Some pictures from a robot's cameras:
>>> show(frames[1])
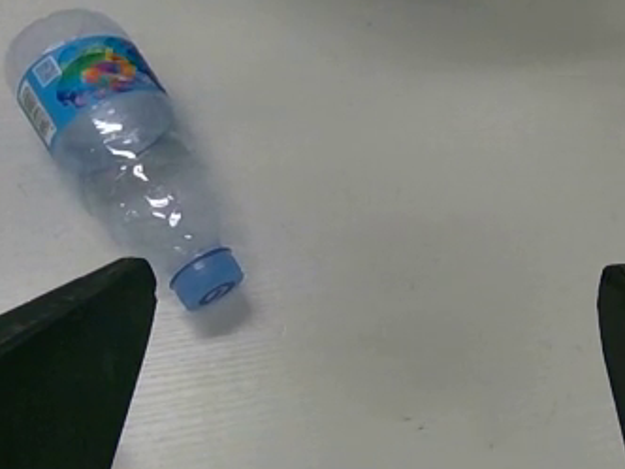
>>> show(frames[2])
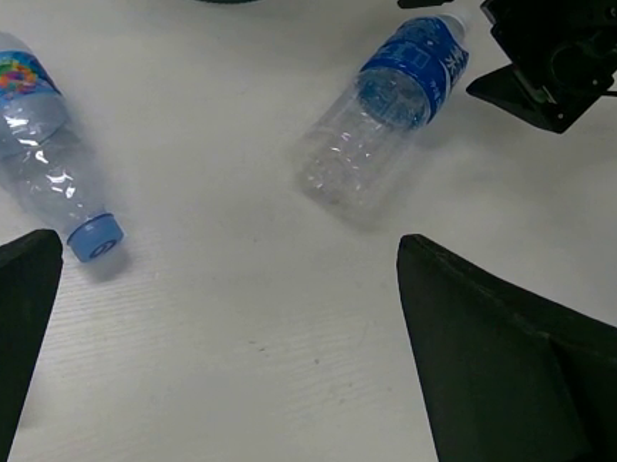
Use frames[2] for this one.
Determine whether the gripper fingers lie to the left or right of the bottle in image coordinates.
Right.
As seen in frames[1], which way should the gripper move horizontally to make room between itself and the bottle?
Right.
